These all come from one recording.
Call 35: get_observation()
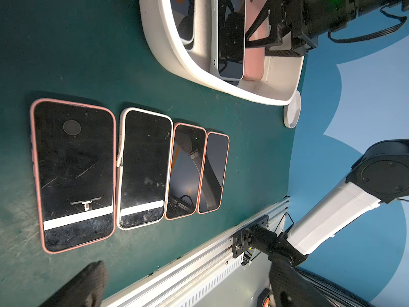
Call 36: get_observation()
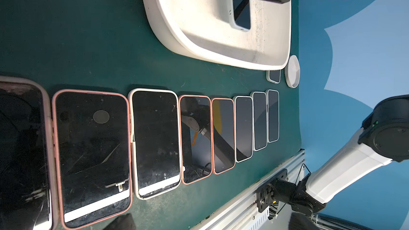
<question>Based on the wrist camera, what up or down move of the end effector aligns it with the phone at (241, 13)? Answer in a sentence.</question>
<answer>Jog 11.8 cm up.</answer>
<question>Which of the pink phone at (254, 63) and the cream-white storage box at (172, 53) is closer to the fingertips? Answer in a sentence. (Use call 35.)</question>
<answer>Closest is the cream-white storage box.</answer>
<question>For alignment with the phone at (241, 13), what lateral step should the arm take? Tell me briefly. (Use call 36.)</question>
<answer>Estimate: 5.6 cm right.</answer>
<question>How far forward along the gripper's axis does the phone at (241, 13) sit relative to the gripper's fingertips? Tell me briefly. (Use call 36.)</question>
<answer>29.5 cm or so.</answer>
